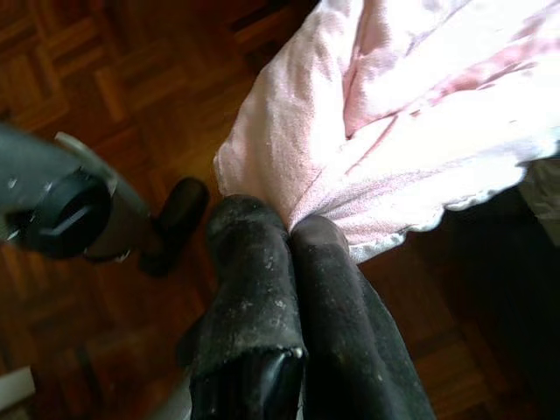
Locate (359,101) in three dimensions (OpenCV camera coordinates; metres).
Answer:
(0.028, -0.034, 0.113)

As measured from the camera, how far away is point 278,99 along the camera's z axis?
105 mm

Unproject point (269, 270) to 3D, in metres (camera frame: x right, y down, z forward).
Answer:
(-0.001, 0.011, 0.060)

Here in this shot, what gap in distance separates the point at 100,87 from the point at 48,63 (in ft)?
0.53

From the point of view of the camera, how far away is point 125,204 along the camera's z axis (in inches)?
14.76

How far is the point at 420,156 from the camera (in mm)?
108

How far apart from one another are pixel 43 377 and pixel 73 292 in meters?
0.19

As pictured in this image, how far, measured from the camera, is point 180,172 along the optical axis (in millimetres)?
741

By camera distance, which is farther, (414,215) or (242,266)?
(414,215)

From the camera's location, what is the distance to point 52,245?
0.944ft

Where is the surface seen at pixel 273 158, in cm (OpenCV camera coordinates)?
(0.0, -1.3, 9.9)

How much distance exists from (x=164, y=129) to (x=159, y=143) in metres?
0.03

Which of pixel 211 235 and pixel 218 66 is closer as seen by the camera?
pixel 211 235

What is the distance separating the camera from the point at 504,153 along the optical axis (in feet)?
0.38

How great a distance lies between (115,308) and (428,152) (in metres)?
0.76

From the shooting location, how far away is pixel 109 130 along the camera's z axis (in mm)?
781

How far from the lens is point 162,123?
758 millimetres

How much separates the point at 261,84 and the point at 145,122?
72.8 centimetres

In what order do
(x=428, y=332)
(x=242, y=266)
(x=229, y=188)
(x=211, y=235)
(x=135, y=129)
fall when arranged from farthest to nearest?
(x=135, y=129) > (x=428, y=332) > (x=229, y=188) > (x=211, y=235) > (x=242, y=266)

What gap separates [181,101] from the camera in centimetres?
75.7

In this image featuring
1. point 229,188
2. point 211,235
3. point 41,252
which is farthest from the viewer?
point 41,252

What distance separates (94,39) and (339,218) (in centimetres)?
92.8

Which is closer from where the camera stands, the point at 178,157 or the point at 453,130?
the point at 453,130
